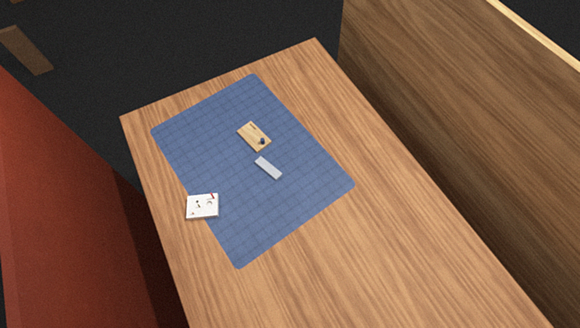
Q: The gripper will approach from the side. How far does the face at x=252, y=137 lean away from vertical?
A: approx. 90 degrees
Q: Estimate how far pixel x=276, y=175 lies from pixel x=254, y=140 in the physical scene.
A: approx. 0.144 m
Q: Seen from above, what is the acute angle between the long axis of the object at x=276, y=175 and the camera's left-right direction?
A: approx. 43 degrees
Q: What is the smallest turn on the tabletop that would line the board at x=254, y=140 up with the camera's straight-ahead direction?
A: approx. 37 degrees
